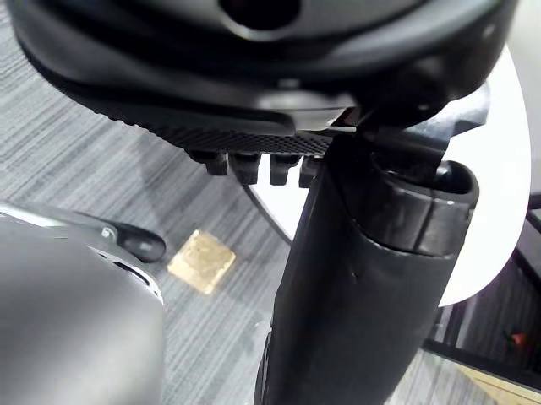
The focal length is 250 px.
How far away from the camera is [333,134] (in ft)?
0.216

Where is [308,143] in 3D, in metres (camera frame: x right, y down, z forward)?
(0.009, -0.023, 0.078)

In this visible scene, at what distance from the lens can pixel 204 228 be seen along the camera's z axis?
0.628 metres

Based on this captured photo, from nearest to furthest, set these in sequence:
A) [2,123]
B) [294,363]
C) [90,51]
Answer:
1. [90,51]
2. [294,363]
3. [2,123]

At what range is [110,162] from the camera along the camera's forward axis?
21.98 inches

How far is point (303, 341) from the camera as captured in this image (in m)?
0.062

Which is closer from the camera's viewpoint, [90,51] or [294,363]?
[90,51]

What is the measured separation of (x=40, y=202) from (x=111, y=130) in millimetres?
206

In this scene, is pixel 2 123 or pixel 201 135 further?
pixel 2 123

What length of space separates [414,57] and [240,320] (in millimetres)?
681

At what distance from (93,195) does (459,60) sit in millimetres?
659

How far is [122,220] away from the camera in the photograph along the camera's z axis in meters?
0.559

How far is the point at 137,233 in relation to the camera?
1.800 ft

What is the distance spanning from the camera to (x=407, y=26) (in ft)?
0.121

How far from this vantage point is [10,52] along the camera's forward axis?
1.657 feet

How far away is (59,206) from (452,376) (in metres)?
1.316

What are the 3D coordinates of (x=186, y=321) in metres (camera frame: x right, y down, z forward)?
(-0.219, 0.247, 0.593)

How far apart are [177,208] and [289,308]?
1.956 feet

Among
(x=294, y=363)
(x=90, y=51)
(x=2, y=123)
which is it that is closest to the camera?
(x=90, y=51)

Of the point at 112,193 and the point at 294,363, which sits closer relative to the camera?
the point at 294,363

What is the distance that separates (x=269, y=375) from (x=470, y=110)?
0.087 meters

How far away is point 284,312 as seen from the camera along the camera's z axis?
0.227 feet

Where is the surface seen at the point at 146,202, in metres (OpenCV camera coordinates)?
(-0.306, -0.033, 0.580)
